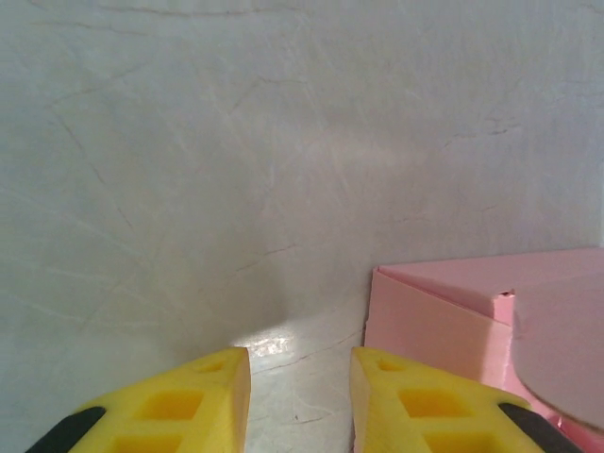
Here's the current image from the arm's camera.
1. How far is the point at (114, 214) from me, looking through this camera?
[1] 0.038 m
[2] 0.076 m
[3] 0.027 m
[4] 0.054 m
2
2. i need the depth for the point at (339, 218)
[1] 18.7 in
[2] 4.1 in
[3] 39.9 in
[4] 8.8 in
2
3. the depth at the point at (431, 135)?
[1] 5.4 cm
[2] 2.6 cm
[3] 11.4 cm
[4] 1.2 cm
3
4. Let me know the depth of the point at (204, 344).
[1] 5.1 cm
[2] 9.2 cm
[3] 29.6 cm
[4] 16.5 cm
2
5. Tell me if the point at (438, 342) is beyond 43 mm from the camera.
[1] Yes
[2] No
1
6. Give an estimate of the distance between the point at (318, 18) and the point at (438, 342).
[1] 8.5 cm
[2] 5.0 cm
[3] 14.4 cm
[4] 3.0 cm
1
